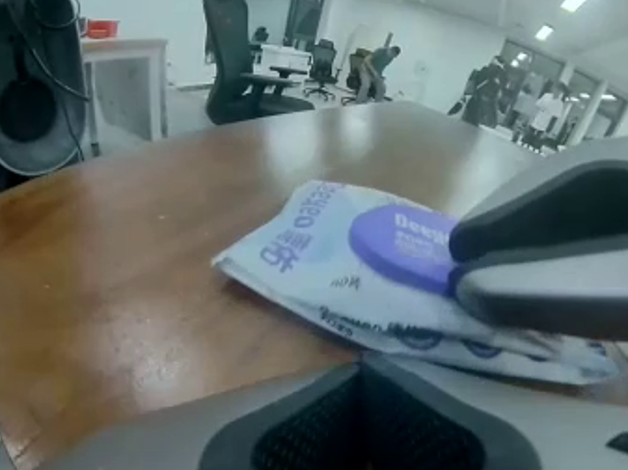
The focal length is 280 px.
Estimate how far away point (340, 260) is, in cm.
12.5
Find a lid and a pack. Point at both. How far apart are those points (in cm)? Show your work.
Lid: at (399, 243), depth ~ 12.8 cm
Pack: at (314, 250), depth ~ 13.0 cm
Gap in the image plane ~ 4.0 cm
Depth gap = 13.0 - 12.8 = 0.2 cm
Distance = sqrt(gap in the image plane**2 + depth gap**2) = sqrt(4.0**2 + 0.2**2) = 4.0 cm
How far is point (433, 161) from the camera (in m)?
0.384
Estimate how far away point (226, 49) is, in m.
1.115
